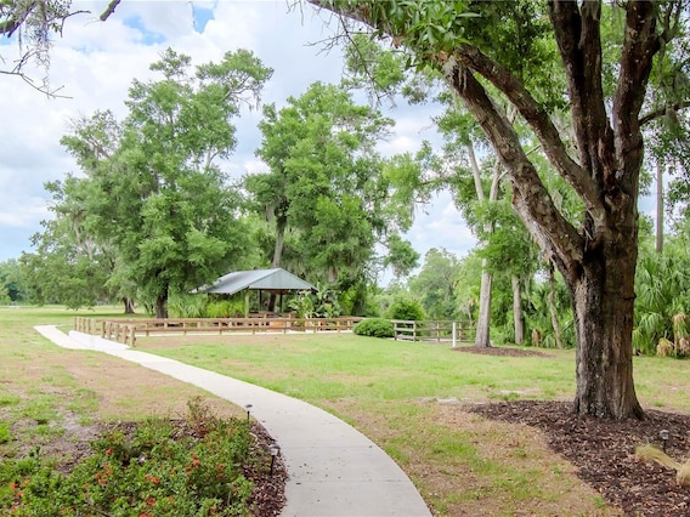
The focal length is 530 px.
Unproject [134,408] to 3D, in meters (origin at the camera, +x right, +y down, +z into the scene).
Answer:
(-2.99, 2.13, 7.51)

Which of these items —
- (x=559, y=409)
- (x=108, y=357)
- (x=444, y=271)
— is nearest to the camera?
(x=559, y=409)

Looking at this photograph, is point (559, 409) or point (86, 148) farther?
point (86, 148)

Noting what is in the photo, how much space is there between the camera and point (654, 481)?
15.1ft

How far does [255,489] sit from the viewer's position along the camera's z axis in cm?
427

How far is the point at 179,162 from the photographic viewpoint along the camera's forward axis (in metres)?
29.8

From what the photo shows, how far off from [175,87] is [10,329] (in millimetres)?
16279

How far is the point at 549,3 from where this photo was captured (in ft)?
19.5

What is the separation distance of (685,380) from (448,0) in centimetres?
1128

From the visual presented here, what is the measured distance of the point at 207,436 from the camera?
16.1ft

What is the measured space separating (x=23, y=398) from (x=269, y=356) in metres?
7.72

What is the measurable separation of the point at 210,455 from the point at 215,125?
29634mm

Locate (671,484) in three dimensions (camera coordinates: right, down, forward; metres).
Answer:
(2.80, 1.94, 4.50)

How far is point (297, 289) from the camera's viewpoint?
28939mm

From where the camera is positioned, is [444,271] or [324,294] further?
[444,271]

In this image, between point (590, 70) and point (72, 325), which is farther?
point (72, 325)

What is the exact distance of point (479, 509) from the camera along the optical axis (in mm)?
4148

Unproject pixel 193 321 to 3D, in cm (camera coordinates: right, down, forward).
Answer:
(-673, 279, 2356)

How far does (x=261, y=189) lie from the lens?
3466 cm

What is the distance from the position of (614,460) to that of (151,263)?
26349mm

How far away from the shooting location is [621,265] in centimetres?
646

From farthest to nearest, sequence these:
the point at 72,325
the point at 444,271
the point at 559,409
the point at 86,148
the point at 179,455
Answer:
1. the point at 444,271
2. the point at 86,148
3. the point at 72,325
4. the point at 559,409
5. the point at 179,455

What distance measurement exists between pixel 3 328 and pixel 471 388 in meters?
23.0
